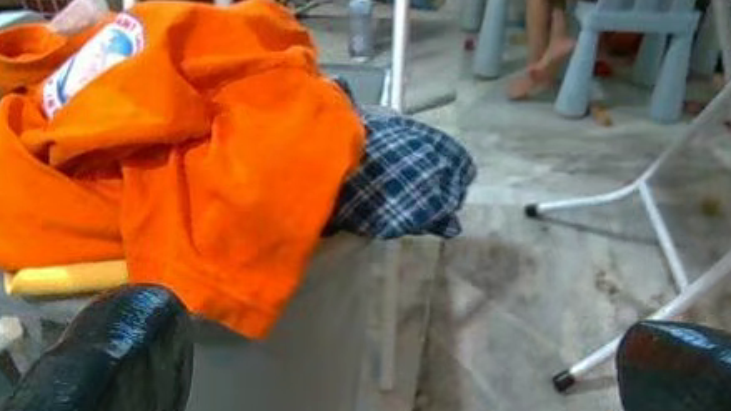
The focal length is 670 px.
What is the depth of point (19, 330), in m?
0.40
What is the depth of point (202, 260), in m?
0.36
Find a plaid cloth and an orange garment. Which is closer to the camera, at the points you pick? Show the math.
Plaid cloth: pixel (413, 177), depth ≈ 42.8 cm
Orange garment: pixel (195, 165), depth ≈ 37.3 cm
Comparison: 37.3 < 42.8
Answer: orange garment
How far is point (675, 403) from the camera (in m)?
0.09
